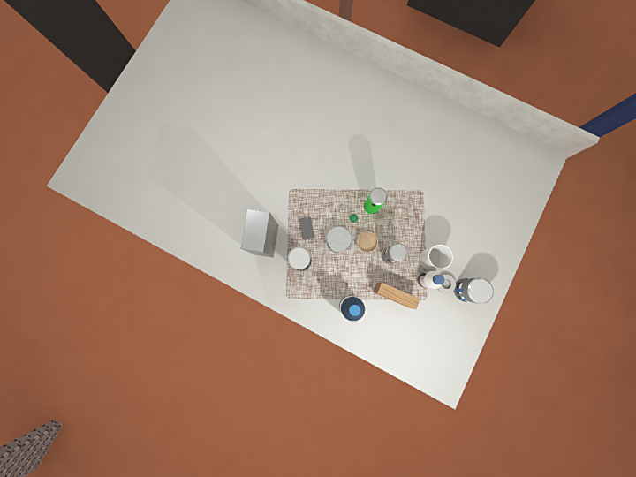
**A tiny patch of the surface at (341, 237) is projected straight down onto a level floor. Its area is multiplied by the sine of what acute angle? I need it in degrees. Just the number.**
90

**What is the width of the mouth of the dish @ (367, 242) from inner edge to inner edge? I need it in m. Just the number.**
0.06

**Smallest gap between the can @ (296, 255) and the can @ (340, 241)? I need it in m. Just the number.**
0.06

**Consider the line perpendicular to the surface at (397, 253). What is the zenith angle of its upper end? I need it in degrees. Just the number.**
1

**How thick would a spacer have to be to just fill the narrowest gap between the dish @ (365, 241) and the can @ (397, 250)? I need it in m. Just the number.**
0.02

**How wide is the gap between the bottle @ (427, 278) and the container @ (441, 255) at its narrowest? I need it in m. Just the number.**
0.01

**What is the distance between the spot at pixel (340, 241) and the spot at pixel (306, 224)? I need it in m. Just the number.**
0.13

